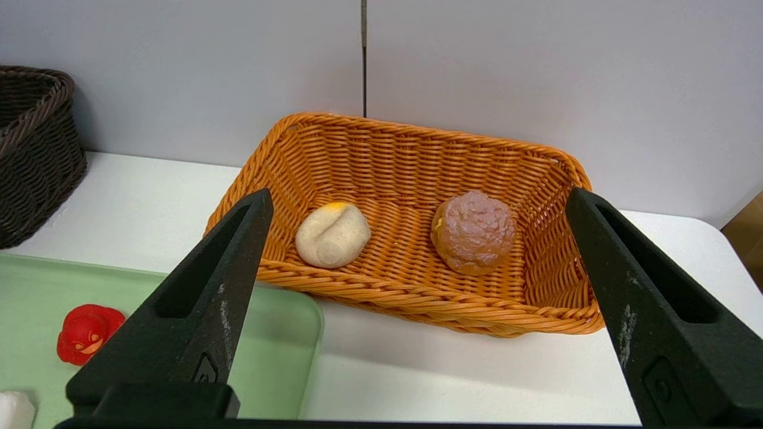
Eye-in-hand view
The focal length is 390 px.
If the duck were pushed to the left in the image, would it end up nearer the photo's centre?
no
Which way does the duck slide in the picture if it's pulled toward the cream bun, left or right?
right
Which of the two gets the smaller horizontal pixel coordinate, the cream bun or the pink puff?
the cream bun
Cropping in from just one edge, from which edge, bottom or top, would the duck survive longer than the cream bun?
top
